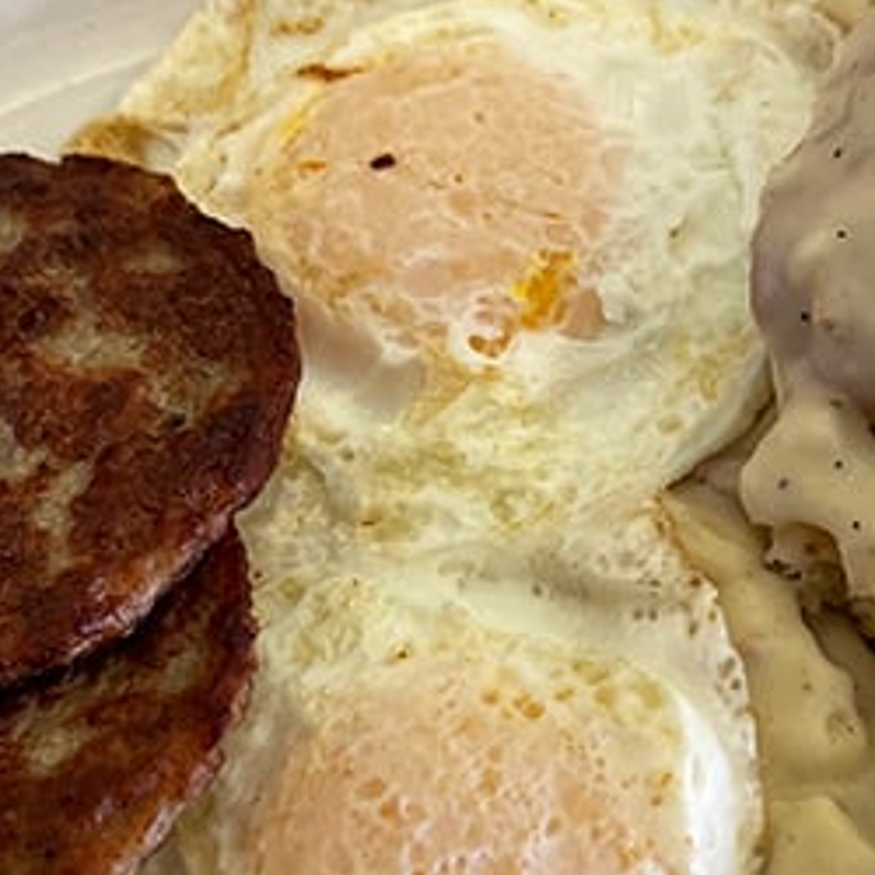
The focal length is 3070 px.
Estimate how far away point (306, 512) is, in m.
0.376
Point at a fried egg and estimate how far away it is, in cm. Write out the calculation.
Position in the image: (498, 201)
Endpoints: (204, 12), (757, 383)
Span in pixels = sqrt((757 - 204)^2 + (383 - 12)^2) = 666 px
Real span: about 8.6 cm
Depth = focal length * real span / span in pixels = 3070 * 8.6 / 666 = 39.6 cm
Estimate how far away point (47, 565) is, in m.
0.350
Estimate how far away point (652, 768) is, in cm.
35.1
